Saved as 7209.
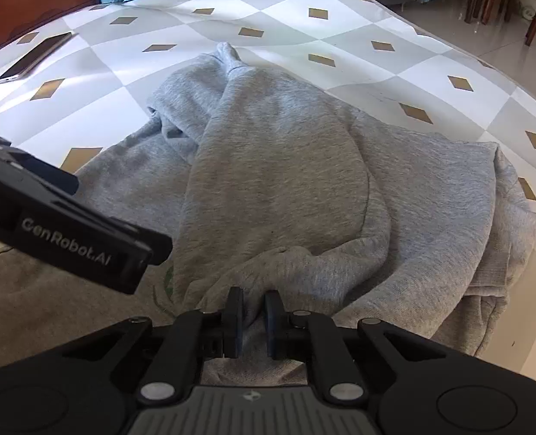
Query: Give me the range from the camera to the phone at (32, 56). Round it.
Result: Approximately 0.41 m.
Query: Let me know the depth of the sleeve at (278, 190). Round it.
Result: 0.23 m from the camera.
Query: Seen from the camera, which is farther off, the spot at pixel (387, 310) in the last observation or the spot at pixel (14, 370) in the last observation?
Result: The spot at pixel (387, 310) in the last observation, I'd say.
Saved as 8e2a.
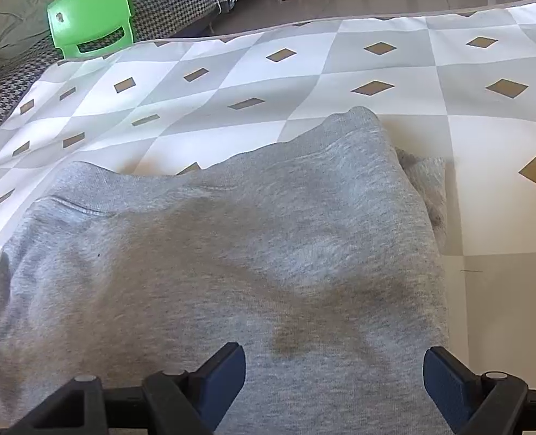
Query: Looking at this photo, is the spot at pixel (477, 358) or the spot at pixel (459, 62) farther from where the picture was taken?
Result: The spot at pixel (459, 62).
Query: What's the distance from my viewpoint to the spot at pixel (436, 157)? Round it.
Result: The camera is 0.33 m from the spot at pixel (436, 157).
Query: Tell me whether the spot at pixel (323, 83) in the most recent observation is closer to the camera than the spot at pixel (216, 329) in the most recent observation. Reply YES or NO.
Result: NO
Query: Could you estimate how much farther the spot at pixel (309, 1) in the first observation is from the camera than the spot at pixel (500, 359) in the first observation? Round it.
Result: 0.45 m more distance.
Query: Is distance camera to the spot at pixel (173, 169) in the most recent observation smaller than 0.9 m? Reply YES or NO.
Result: YES
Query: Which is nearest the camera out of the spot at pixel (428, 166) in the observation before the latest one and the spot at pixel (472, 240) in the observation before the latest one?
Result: The spot at pixel (472, 240) in the observation before the latest one, I think.
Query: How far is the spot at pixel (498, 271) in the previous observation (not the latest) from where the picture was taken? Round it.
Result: The camera is 0.17 m from the spot at pixel (498, 271) in the previous observation (not the latest).
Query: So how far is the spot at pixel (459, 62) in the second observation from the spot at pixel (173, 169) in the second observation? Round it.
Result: ~0.42 m
